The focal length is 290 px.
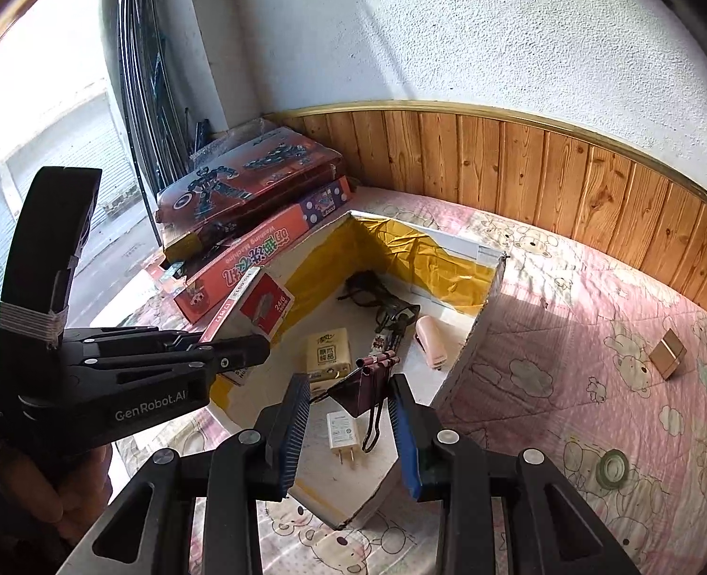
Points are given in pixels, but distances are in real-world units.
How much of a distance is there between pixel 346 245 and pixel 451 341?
0.199 meters

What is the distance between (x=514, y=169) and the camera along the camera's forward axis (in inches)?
19.18

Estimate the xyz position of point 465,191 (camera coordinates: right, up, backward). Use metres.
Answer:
(0.251, 0.218, -0.596)

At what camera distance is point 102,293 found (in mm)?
2670

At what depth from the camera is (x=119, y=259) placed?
10.486 ft

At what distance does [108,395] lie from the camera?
0.065m

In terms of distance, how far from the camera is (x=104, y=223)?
3.274 metres

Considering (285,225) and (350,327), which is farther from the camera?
(285,225)

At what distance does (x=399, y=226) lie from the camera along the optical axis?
1.196ft

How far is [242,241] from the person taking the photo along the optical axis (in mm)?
509

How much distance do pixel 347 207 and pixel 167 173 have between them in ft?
2.259

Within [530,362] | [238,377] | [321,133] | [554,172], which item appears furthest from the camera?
[321,133]

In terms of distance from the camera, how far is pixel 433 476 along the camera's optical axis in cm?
6.2

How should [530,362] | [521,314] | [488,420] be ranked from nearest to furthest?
1. [488,420]
2. [530,362]
3. [521,314]

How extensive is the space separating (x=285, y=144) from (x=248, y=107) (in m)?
0.247

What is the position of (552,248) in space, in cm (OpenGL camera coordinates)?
(38.0, 8.1, -46.1)

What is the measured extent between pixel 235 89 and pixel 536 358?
1003mm

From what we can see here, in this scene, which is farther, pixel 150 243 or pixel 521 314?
pixel 150 243

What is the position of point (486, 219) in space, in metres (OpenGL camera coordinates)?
(0.277, 0.144, -0.552)

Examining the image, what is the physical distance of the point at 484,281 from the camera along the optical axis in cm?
32.6

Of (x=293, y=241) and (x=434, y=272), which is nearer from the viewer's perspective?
(x=434, y=272)

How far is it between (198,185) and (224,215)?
219mm

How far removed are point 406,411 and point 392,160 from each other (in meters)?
0.683
